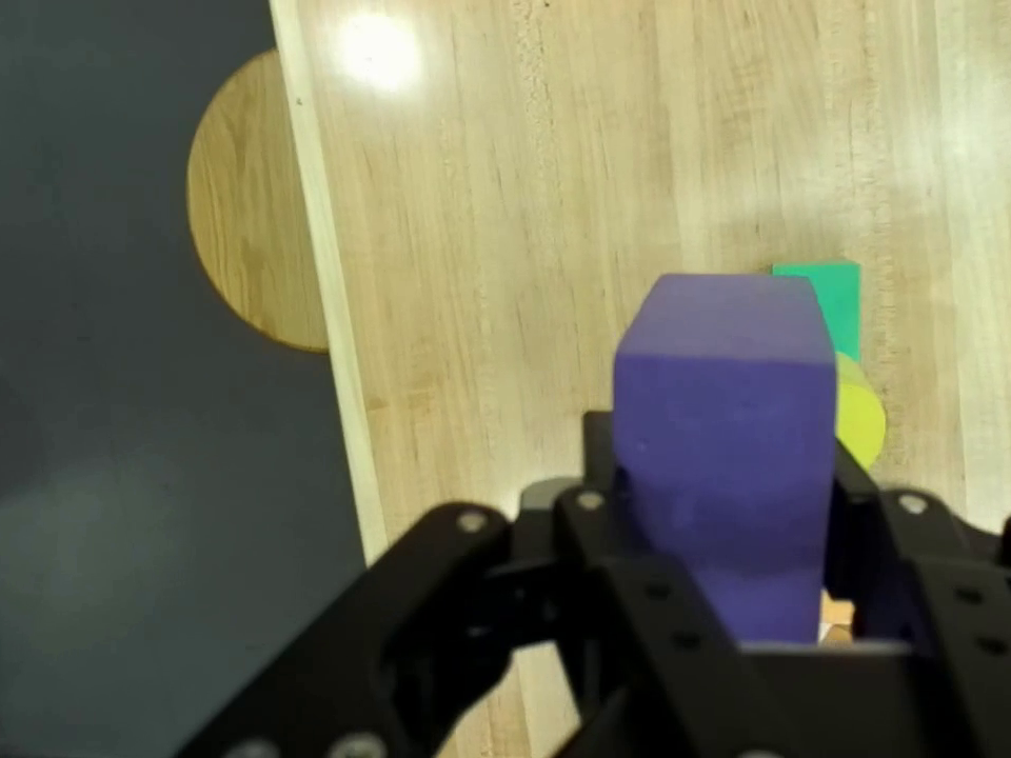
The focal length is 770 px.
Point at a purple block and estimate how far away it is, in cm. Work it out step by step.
Location: (727, 364)
Edge pixels: (616, 455), (833, 460)
Apparent size = sqrt((833 - 616)**2 + (460 - 455)**2) = 217 px
Physical size ~ 3.7 cm
Depth = focal length * physical size / apparent size = 770 * 3.7 / 217 = 13.1 cm
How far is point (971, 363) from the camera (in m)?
0.40
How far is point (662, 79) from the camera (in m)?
0.41
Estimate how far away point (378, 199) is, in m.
0.47
